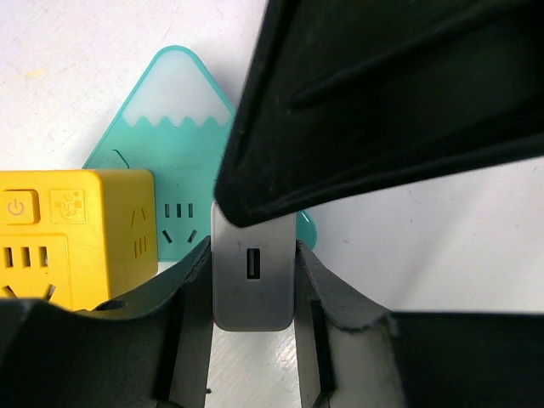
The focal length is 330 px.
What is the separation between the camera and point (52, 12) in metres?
0.227

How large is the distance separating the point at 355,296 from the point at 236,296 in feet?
0.180

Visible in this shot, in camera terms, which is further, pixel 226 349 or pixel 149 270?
pixel 226 349

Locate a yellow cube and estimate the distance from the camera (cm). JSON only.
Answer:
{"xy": [76, 229], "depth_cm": 11.8}

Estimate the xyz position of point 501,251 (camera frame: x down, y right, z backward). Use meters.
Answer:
(0.029, 0.150, -0.215)

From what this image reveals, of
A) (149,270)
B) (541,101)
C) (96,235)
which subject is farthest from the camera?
(149,270)

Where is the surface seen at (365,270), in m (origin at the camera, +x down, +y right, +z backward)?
(0.041, 0.061, -0.211)

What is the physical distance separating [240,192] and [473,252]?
0.197 meters

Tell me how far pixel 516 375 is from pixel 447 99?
4.6 cm

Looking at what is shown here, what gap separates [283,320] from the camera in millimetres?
127

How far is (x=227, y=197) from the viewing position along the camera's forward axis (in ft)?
0.266

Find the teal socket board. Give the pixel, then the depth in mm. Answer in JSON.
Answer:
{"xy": [174, 110], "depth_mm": 175}

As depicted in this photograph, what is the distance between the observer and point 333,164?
70 millimetres

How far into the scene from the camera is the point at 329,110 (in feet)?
0.215

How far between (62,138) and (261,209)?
0.198 meters

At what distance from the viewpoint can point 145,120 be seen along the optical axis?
0.175 metres

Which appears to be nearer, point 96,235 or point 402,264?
point 96,235

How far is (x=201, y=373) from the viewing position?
104 mm

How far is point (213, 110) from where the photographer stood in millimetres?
176
